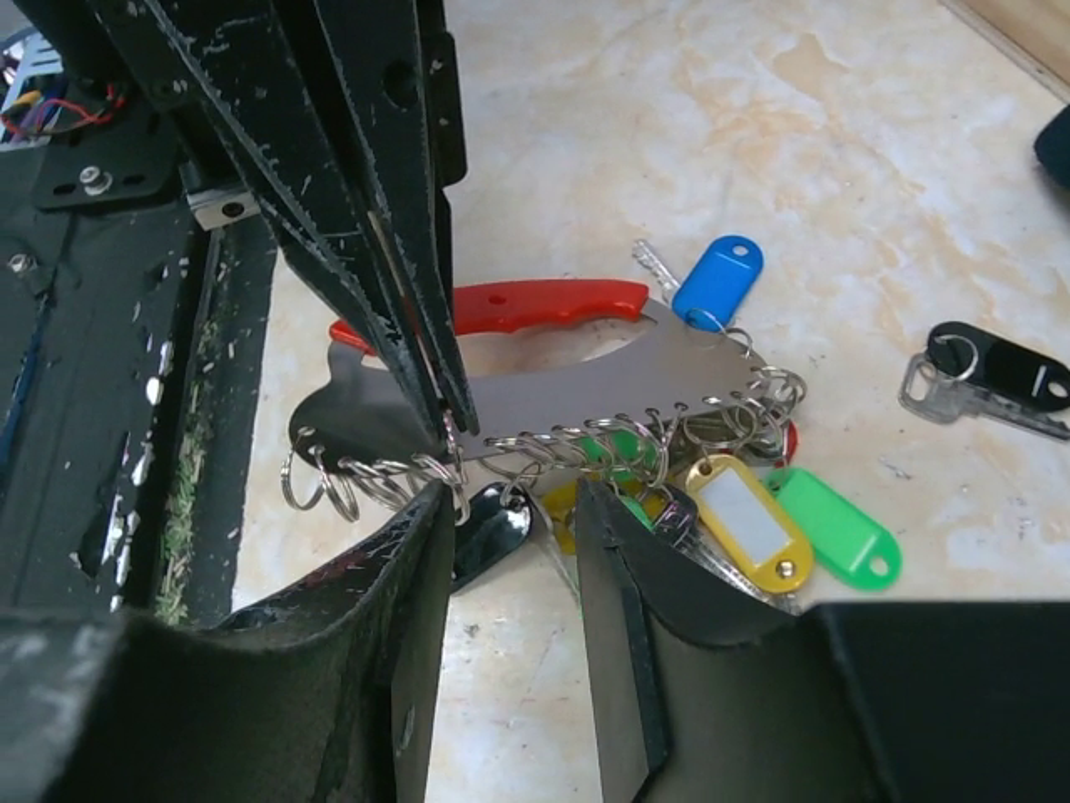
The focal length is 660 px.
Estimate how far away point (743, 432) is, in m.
0.207
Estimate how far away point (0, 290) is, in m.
0.290
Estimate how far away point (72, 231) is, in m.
0.302
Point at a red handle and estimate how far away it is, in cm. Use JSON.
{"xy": [504, 305], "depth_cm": 23.8}
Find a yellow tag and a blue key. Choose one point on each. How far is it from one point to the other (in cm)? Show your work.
Yellow tag: pixel (771, 551), depth ≈ 20.3 cm
Blue key: pixel (711, 293), depth ≈ 24.3 cm
Offset across the image ≈ 8.7 cm
Depth offset = 24.3 - 20.3 = 4.0 cm
Distance = √(offset across the image² + depth offset²) = √(8.7² + 4.0²) = 9.6 cm
